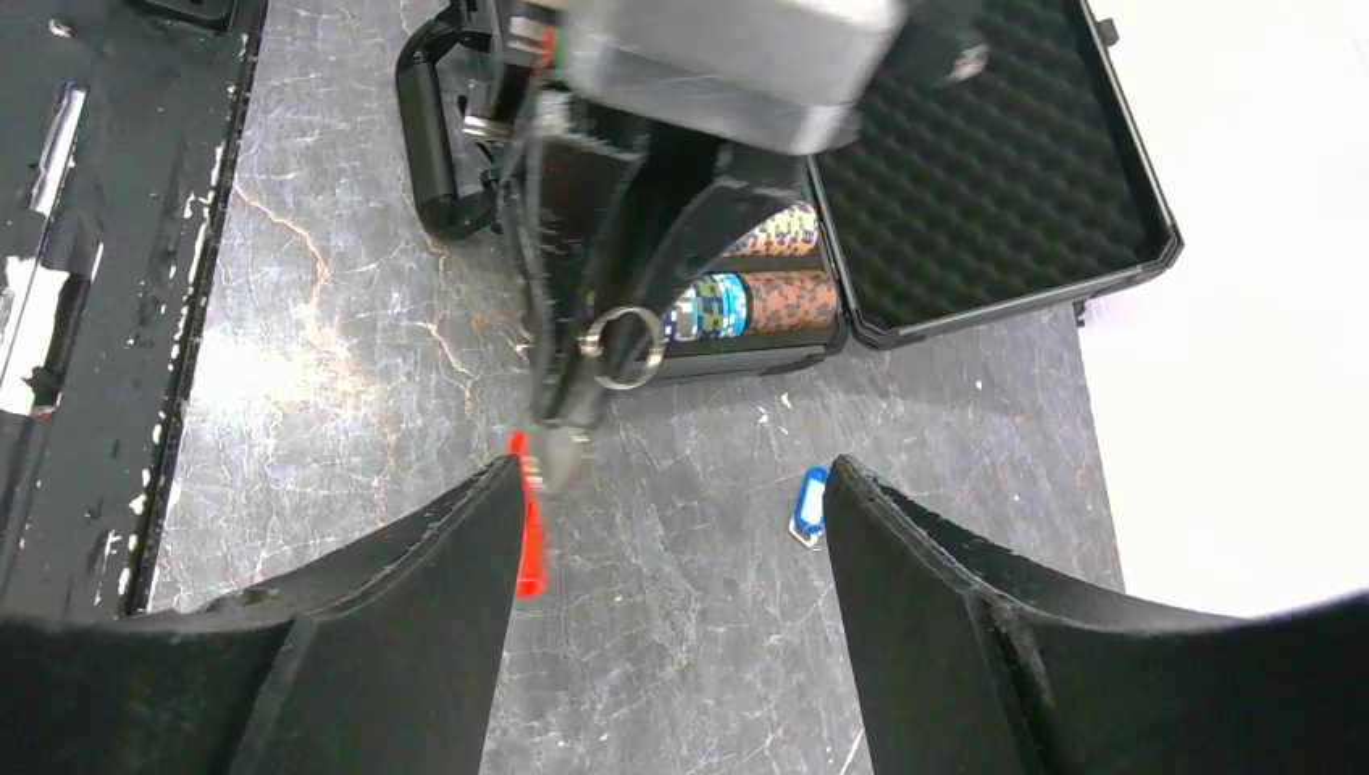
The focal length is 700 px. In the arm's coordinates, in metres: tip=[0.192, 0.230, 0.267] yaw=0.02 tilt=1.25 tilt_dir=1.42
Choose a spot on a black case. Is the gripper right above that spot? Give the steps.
Black case: at (995, 217)
Where the gripper would land: (457, 558)
Error right in the image ≈ 0.319 m
Error up in the image ≈ 0.233 m
Image right, in the arm's axes = (cos(yaw), sin(yaw)) = (cos(0.02), sin(0.02)) = (1.000, 0.020)
Image up, in the arm's axes = (-sin(yaw), cos(yaw)) = (-0.020, 1.000)
Move = error right × image right + error up × image up = 0.319 × (1.000, 0.020) + 0.233 × (-0.020, 1.000) = (0.314, 0.239) m
New position = tip + move = (0.192, 0.230) + (0.314, 0.239) = (0.506, 0.469) m
Distance to move = √(0.314² + 0.239²) = 0.395 m
Lined up (within 0.02 m)? 0.395 ≥ 0.02, so no
